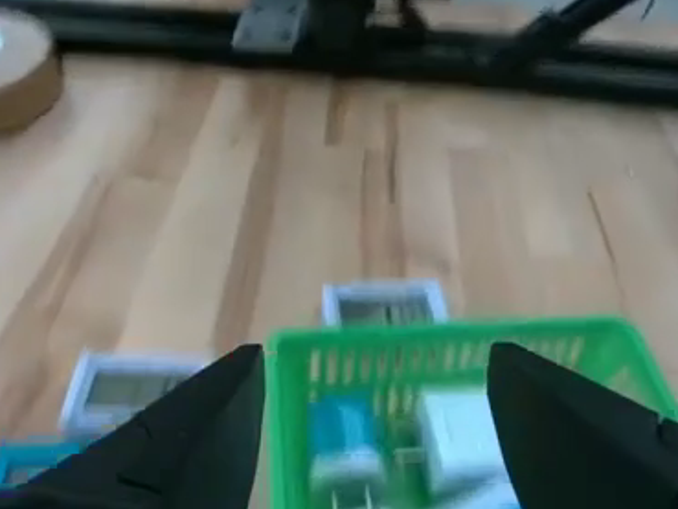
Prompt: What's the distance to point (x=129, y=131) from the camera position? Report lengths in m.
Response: I'd estimate 0.407 m.

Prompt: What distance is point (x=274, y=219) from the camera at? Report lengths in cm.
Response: Approximately 35.4 cm.

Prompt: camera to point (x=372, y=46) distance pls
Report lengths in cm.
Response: Point (x=372, y=46) sits about 47.4 cm away.

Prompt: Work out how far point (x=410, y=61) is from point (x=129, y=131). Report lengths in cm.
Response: It's about 22.2 cm.

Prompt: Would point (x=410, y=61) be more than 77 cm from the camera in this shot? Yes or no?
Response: No

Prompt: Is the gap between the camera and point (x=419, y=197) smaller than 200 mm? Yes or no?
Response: No

